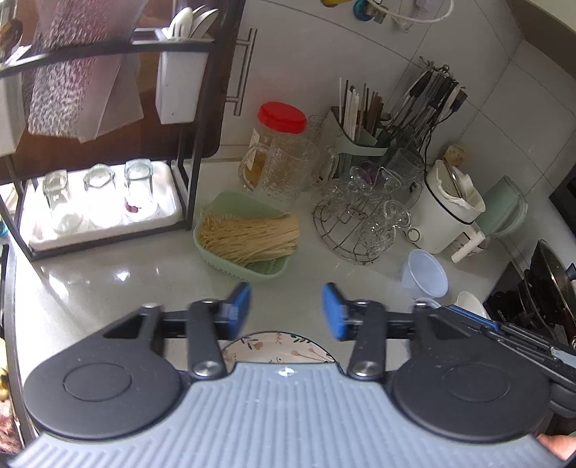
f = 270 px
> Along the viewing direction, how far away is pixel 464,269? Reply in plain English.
Pixel 464,269 has a depth from the camera of 25.3 inches.
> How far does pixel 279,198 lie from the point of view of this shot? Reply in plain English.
Pixel 279,198 is at a depth of 18.4 inches.
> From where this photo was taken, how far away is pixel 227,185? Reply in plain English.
From the lens, pixel 227,185 is about 20.9 inches away.
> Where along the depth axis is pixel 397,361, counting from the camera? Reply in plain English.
Looking through the camera, pixel 397,361 is about 15.3 inches away.
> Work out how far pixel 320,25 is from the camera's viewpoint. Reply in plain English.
The scene depth at pixel 320,25 is 15.4 inches.
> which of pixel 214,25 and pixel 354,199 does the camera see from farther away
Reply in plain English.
Comparing pixel 214,25 with pixel 354,199, the object at greater depth is pixel 354,199.
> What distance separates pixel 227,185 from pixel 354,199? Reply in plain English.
Between pixel 227,185 and pixel 354,199, the distance is 9.8 inches.
